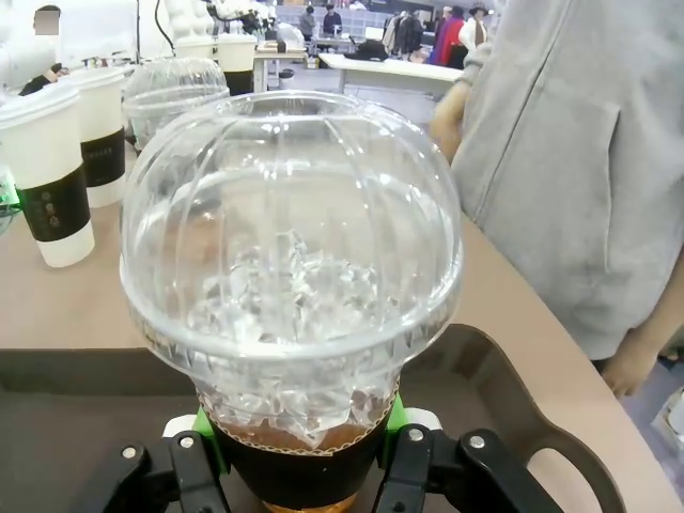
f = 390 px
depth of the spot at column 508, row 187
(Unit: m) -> 0.422 meters.
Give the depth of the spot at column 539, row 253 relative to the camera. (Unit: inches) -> 15.8 inches.
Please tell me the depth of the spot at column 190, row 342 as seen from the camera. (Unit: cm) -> 7.3 centimeters.
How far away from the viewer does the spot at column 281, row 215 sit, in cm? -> 7.8 centimeters.
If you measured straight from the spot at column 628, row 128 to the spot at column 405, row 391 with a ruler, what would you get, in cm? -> 31.8 centimeters.
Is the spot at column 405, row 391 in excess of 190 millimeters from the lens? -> Yes.
